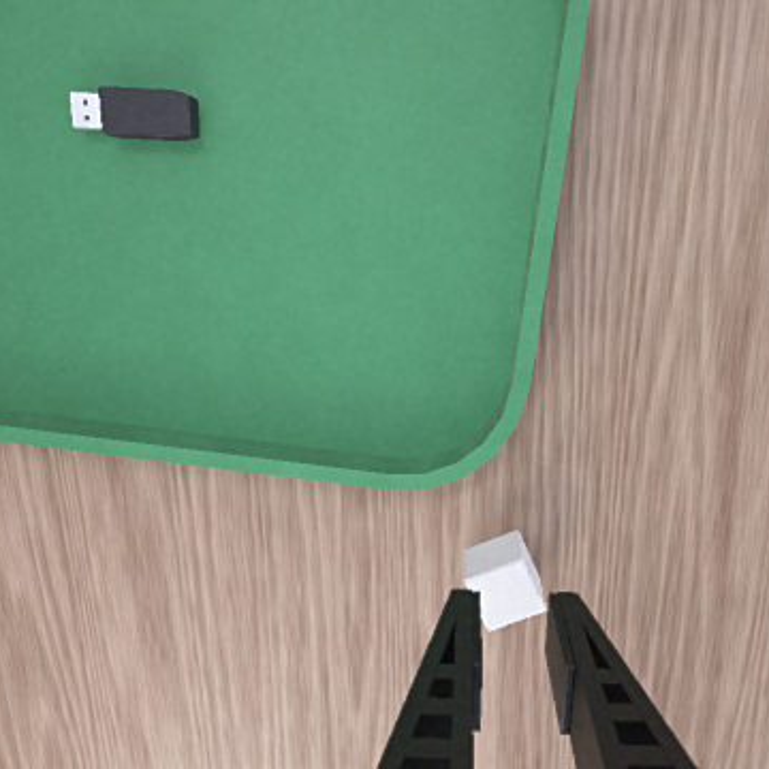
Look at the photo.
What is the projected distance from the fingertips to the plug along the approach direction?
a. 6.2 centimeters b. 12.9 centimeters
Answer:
b.
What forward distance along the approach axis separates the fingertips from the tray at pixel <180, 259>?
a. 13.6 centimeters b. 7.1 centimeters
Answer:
a.
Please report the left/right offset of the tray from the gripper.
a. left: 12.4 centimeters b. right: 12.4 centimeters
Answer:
a.
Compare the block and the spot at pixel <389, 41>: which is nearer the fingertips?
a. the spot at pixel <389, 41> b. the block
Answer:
b.
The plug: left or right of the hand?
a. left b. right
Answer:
a.
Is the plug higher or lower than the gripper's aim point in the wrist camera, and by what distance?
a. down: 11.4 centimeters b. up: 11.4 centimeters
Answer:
b.
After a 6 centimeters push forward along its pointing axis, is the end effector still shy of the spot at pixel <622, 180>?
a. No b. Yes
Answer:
b.
